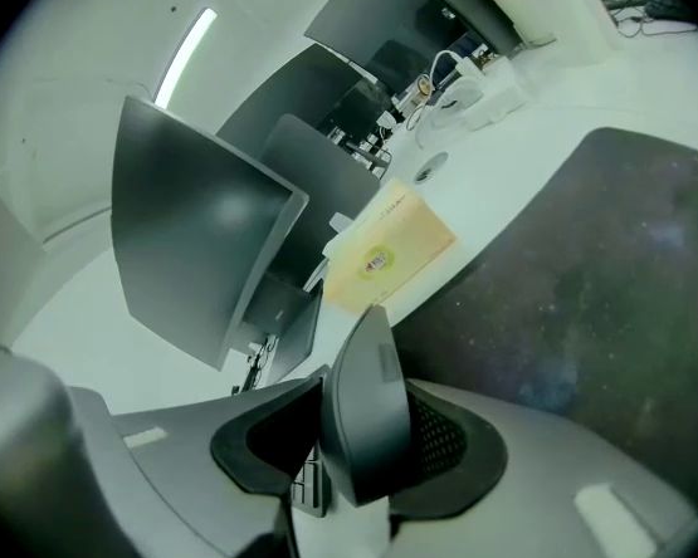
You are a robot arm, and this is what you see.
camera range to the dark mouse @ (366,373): 3 inches.
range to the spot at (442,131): 11 inches.
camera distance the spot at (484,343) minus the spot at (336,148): -9 inches.
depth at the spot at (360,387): 3 inches.
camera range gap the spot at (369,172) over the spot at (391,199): 8 inches.
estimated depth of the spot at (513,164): 4 inches.
